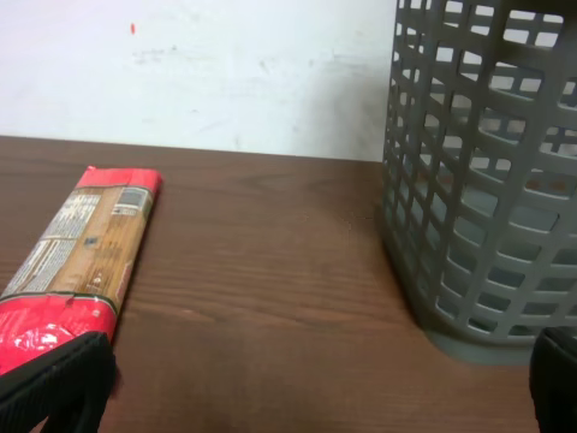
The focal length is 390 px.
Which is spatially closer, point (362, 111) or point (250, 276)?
point (250, 276)

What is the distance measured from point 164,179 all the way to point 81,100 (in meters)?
0.190

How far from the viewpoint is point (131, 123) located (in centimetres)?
59.1

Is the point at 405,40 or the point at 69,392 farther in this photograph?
the point at 405,40

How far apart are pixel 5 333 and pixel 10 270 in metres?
0.129

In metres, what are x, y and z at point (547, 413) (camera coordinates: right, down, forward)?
(0.054, 0.041, 0.078)

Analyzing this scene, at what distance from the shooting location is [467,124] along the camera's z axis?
0.217m

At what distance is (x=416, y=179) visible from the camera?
30.3 centimetres

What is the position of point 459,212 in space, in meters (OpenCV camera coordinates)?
(0.105, -0.003, 0.236)

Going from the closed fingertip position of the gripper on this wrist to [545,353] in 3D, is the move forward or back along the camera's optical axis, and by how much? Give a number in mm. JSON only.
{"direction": "back", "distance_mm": 19}

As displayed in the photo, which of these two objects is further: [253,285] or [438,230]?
[253,285]

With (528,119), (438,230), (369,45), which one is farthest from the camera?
(369,45)

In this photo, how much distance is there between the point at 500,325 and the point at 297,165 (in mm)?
385

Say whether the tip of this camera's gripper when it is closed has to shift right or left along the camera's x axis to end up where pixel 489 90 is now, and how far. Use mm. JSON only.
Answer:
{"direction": "right", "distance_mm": 101}

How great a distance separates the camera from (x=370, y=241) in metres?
0.433

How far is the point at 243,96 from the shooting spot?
0.567 metres

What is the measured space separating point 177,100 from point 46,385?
547mm

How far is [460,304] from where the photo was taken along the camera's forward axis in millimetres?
262

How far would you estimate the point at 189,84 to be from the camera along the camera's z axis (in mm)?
561

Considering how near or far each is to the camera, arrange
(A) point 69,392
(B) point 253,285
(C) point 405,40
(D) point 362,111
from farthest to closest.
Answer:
(D) point 362,111, (B) point 253,285, (C) point 405,40, (A) point 69,392

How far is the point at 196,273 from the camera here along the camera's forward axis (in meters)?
0.369

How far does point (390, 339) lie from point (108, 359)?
0.260 meters

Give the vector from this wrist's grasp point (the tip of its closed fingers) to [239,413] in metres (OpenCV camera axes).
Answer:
(-0.033, 0.095, 0.160)

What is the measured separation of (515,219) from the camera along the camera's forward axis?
21.7cm

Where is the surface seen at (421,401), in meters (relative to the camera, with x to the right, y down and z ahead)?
(0.093, 0.129, 0.269)

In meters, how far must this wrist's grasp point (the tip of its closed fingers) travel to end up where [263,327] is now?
0.231

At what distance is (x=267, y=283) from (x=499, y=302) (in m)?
0.194
